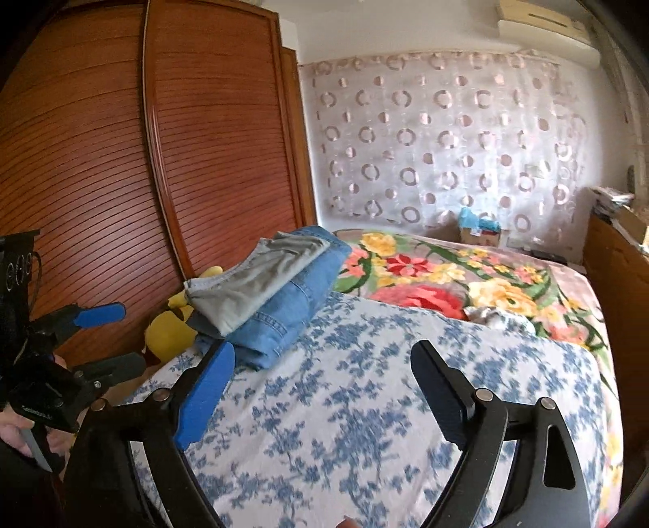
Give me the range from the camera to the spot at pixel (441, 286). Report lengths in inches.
Approx. 35.8 inches.
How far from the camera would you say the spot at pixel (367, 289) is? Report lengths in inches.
Approx. 37.3 inches.
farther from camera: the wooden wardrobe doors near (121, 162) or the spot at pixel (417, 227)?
The spot at pixel (417, 227).
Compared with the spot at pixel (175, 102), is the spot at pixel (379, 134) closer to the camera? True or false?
False.
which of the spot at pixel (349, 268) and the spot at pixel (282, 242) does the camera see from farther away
The spot at pixel (349, 268).
